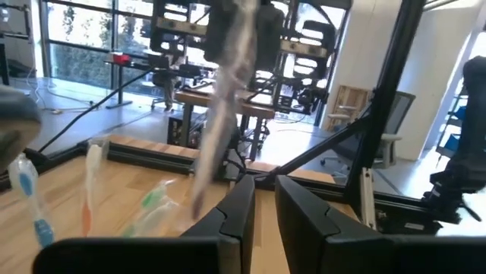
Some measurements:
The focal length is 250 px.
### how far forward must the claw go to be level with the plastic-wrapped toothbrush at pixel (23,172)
3.1 inches

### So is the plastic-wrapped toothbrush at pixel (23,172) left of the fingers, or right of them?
left

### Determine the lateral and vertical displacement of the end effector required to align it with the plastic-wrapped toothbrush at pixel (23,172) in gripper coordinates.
left: 7.5 inches, down: 1.5 inches

